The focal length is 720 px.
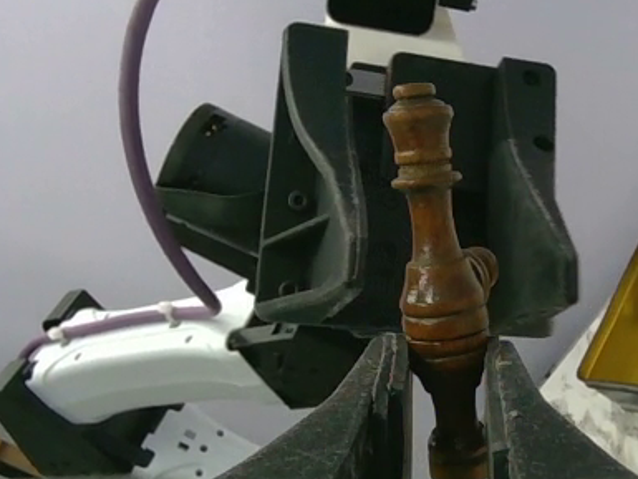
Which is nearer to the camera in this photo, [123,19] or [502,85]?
[502,85]

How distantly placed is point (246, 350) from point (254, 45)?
43.8 centimetres

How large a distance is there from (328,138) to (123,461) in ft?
1.317

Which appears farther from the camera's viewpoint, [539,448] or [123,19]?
[123,19]

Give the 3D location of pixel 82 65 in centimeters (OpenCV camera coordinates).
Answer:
(-22.5, -16.9, 77.1)

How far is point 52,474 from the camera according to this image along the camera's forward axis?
54.6 centimetres

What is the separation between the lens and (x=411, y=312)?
0.452 feet

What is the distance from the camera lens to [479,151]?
25.5 cm

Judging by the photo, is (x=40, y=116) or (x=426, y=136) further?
(x=40, y=116)

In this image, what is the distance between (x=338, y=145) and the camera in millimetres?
209

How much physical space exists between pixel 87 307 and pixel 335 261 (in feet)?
1.307

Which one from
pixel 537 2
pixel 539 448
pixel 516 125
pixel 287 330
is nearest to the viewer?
pixel 539 448

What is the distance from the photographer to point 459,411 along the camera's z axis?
5.43 inches

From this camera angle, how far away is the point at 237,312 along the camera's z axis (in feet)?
1.427

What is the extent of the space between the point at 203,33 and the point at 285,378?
0.469 meters

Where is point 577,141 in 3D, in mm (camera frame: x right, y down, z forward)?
(281, -108, 753)

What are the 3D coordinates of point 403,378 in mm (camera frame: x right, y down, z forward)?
(14, 23, 116)

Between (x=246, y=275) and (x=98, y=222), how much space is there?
47.9 centimetres

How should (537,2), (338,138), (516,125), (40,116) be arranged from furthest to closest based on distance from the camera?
(40,116), (537,2), (516,125), (338,138)

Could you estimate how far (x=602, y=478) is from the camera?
0.070 metres

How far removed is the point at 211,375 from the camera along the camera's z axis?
1.433 ft

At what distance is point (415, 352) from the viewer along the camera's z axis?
0.137 metres

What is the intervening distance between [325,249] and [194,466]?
39.8cm
